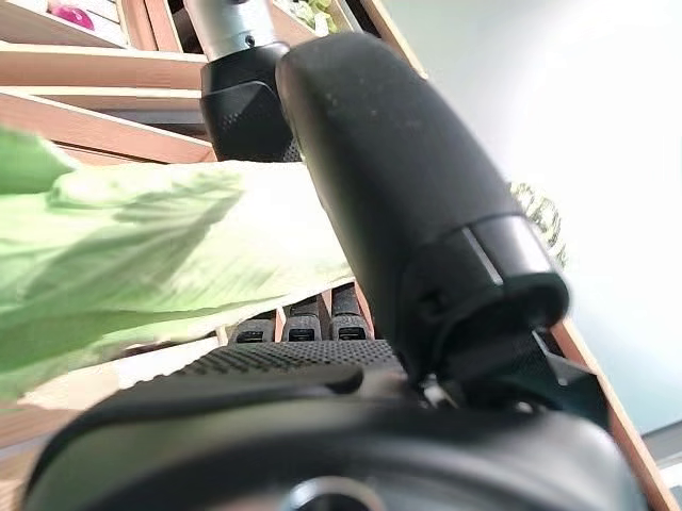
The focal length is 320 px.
Say whether the spot at pixel (254,77) is located less than 15cm from the camera that shot this. Yes or no?

No

Tell me how far into the scene the spot at pixel (214,70) sits, measured from the camera. No need to be exact.

20cm

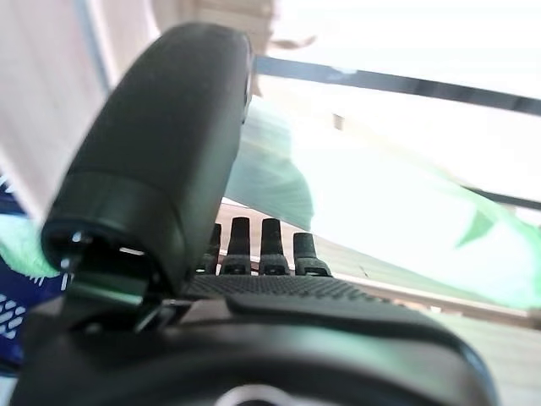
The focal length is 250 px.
Say whether the spot at pixel (129,295) is located less than 3cm from the camera that shot this. Yes or no?

No

Tell me how far into the scene the spot at pixel (95,200) sits, measured from the camera. No need to be exact.

5cm

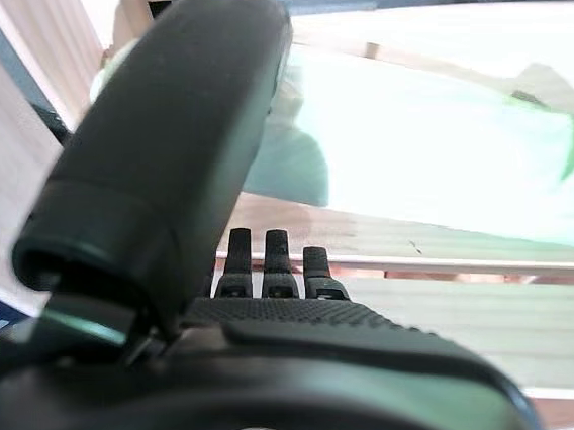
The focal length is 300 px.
Say whether the spot at pixel (531,380) is located less than 10cm from the camera that shot this. Yes or no?

No

Tell me how far into the scene the spot at pixel (520,354) sits, measured from the camera. No need to be exact.

19cm

